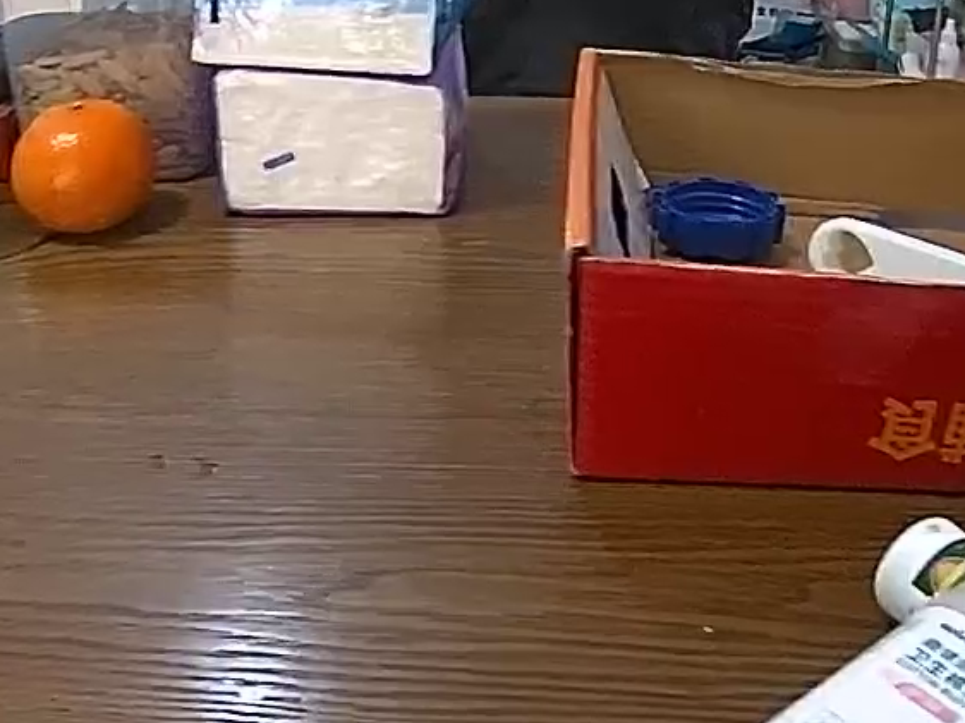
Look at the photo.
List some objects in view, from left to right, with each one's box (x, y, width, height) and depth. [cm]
- orange fruit: [9, 98, 146, 136]; 49.6 cm
- blue plastic lid: [647, 177, 138, 87]; 49.7 cm

